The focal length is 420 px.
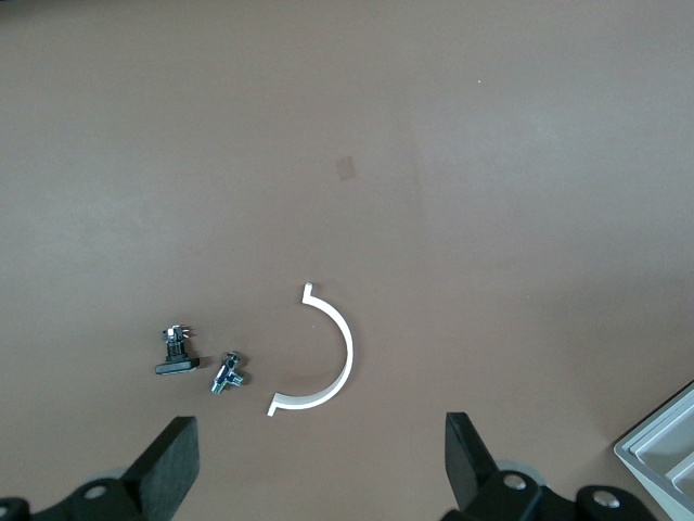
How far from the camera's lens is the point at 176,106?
0.564 m

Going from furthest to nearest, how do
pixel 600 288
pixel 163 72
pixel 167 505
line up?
pixel 600 288, pixel 163 72, pixel 167 505

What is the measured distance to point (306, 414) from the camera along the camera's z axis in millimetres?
612

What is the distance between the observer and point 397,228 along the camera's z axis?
58.5cm

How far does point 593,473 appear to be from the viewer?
625 millimetres

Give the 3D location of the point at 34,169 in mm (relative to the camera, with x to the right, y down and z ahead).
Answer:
(-434, -131, 571)

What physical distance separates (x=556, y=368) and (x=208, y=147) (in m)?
0.585

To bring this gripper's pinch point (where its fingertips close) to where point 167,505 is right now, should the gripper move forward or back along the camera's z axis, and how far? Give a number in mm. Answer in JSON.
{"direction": "back", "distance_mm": 37}

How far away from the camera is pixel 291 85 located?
563mm

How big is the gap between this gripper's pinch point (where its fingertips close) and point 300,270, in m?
0.433

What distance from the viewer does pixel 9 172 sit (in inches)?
22.49

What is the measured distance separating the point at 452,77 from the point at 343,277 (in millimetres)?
309

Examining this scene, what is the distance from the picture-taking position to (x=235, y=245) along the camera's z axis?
585mm

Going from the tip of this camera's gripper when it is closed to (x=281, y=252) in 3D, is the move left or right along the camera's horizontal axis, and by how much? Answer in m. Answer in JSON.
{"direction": "left", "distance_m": 0.086}

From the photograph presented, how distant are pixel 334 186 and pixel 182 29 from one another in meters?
0.288

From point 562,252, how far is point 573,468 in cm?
32.6

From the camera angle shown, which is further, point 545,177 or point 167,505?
point 545,177

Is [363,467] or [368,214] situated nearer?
[368,214]

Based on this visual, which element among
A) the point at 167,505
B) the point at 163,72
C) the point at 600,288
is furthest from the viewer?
the point at 600,288

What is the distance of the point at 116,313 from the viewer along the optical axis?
1.946ft

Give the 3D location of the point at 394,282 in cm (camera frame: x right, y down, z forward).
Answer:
(6.2, 2.5, 59.3)

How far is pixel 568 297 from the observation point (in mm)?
598

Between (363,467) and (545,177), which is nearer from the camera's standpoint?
(545,177)

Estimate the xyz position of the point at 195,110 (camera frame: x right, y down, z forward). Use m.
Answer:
(-0.209, -0.209, 0.565)

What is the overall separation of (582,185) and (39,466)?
88.2 centimetres

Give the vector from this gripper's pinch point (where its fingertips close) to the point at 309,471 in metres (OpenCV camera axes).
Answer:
(-0.050, 0.244, 0.457)

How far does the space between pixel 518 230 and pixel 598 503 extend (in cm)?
53.6
